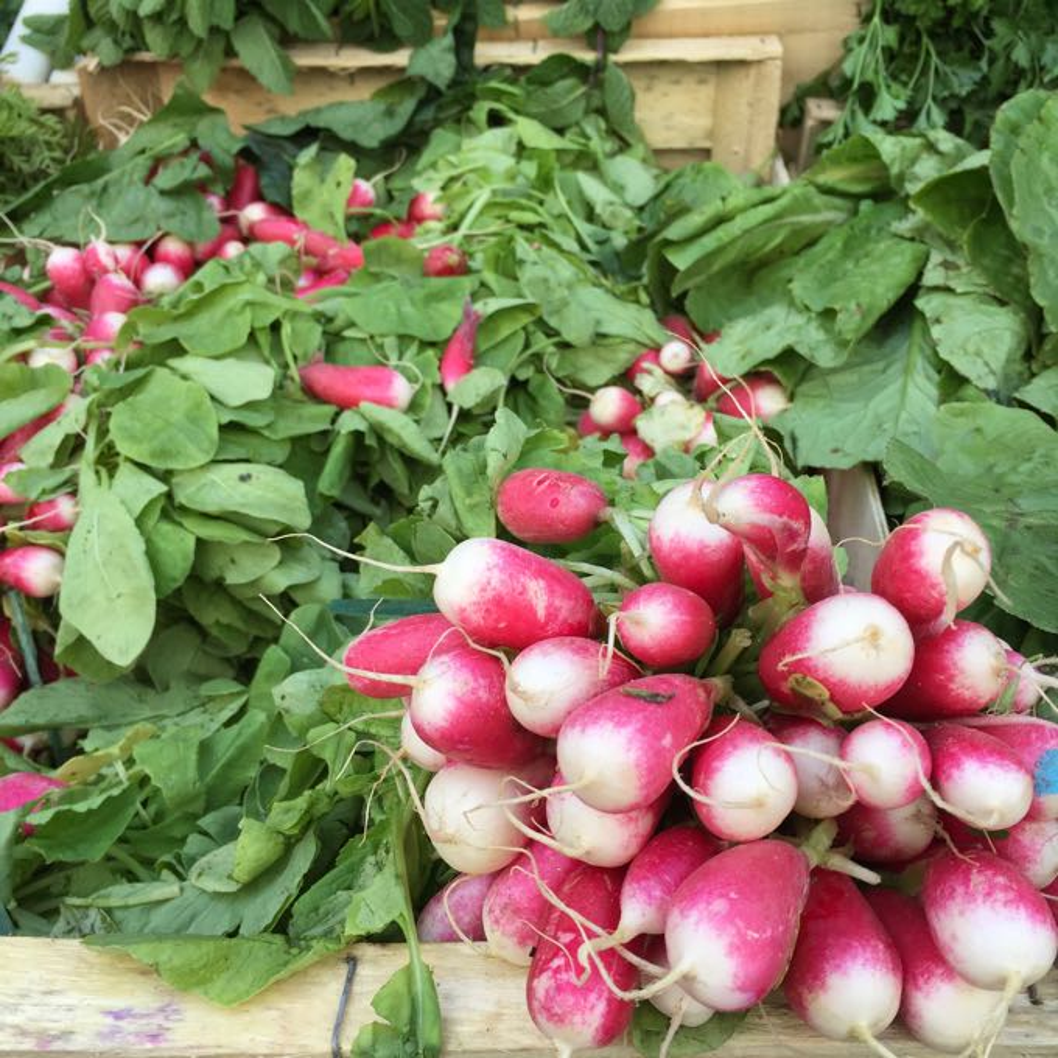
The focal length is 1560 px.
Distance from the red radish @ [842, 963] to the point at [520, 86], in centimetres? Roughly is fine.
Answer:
64 centimetres
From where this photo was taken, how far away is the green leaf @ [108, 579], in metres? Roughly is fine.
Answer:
0.67 metres
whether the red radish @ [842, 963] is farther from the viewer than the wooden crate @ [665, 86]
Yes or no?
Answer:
no
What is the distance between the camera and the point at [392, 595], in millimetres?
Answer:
576 millimetres
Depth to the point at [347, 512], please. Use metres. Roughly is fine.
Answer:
0.77 metres
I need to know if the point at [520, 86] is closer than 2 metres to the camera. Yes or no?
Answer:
yes
